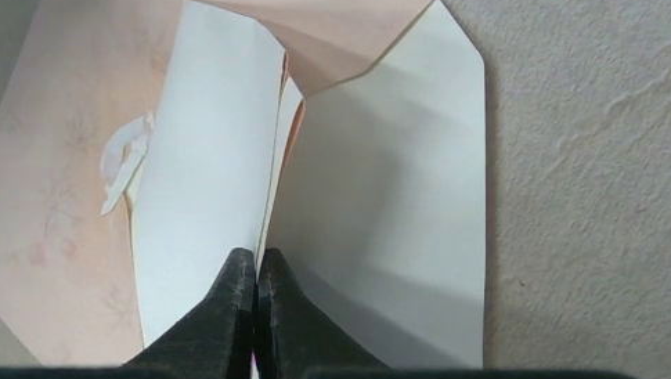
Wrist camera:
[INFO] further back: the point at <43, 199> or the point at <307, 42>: The point at <43, 199>
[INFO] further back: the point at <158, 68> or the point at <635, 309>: The point at <158, 68>
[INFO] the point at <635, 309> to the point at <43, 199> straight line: 17 cm
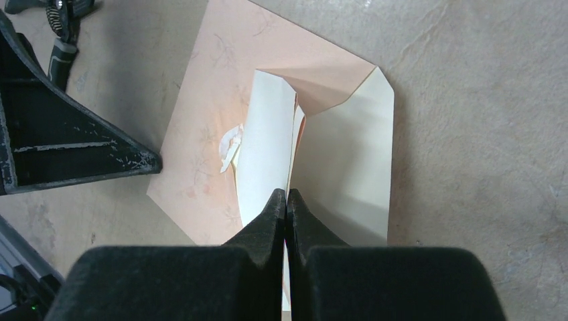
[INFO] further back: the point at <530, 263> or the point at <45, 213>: The point at <45, 213>
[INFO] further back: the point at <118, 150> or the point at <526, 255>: The point at <118, 150>
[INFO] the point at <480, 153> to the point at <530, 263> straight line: 5 cm
